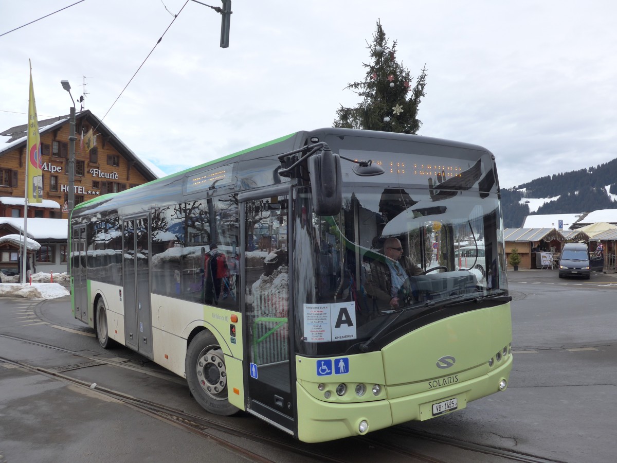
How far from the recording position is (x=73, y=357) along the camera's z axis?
9.37 meters

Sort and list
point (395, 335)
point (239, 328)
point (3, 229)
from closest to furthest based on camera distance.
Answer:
point (395, 335)
point (239, 328)
point (3, 229)

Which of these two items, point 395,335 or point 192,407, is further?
point 192,407

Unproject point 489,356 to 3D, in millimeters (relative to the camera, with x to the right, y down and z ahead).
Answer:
(1722, 1188, 4953)

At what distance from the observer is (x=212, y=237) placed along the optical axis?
227 inches

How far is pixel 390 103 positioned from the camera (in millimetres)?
14922

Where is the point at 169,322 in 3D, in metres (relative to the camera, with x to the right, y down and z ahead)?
(-1.82, 1.18, 6.79)

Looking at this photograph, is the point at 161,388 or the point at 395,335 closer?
the point at 395,335

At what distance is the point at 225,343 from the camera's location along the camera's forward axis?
5.41 meters

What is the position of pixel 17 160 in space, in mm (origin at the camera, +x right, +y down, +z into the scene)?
(-22608, -5487, 40344)

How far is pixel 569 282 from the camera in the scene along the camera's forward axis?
2762 centimetres

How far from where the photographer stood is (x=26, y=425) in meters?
5.72

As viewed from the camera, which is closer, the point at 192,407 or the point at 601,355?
the point at 192,407

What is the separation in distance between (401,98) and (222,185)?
10.5 meters

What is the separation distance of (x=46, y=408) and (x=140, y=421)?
1.41 meters

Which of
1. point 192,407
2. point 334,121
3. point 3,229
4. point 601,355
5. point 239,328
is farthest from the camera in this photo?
point 3,229

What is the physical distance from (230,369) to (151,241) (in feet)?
9.14

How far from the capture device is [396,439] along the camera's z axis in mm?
5062

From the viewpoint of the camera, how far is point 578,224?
7562cm

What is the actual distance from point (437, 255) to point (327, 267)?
120cm

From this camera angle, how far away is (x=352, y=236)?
14.1 ft

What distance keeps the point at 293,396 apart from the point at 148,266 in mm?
3901

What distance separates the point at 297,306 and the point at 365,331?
59 cm
